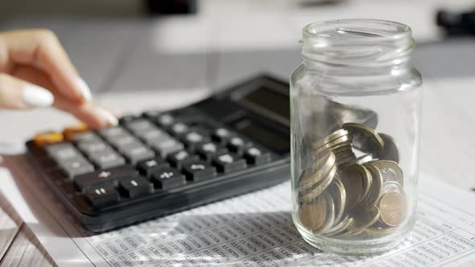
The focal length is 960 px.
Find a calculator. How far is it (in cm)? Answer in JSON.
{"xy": [176, 154], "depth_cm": 55.0}
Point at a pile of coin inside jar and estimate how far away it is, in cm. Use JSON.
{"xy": [353, 185], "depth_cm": 45.2}
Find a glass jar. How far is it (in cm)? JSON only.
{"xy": [356, 135], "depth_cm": 46.2}
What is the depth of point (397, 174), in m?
0.467
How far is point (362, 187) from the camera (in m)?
0.449
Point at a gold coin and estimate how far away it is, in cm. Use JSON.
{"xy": [338, 198], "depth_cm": 45.1}
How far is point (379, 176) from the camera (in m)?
0.450
